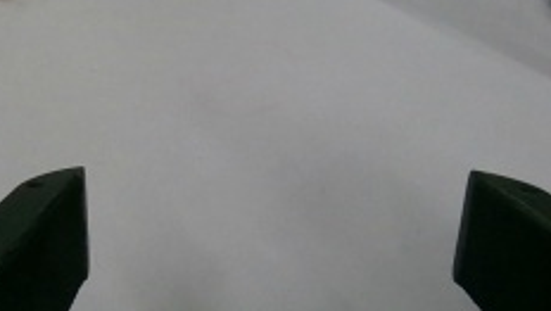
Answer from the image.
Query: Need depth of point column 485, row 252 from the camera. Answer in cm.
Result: 9.3
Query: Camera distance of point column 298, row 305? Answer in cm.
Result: 13.2
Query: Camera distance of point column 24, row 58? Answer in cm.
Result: 20.3
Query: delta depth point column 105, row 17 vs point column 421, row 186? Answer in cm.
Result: 6.4
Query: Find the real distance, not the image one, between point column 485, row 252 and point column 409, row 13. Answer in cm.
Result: 13.1
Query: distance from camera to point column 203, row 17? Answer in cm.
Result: 21.1
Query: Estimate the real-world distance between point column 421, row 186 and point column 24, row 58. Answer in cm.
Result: 16.0
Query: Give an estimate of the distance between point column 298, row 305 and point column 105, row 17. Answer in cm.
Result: 15.1
